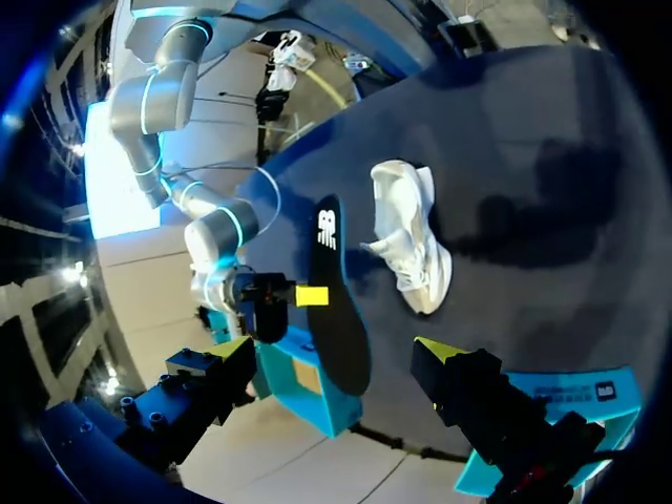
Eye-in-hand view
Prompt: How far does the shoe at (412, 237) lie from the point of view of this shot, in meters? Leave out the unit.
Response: 0.317

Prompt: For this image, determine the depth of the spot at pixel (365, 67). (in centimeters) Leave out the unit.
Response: 82.7

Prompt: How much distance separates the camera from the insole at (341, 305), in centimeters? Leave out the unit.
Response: 25.2

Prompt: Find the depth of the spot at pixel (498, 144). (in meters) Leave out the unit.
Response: 0.273

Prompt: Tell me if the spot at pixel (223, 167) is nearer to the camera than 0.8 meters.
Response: nope

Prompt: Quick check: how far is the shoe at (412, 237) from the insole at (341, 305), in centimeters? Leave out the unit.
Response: 15.1

